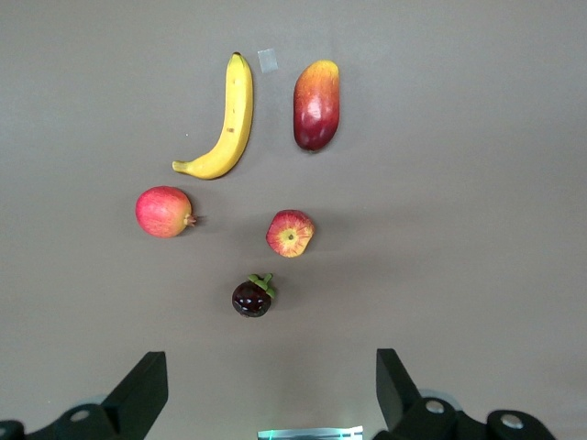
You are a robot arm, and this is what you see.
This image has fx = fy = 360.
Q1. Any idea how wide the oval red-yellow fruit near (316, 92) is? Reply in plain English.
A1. I'd put it at 6.0 cm.

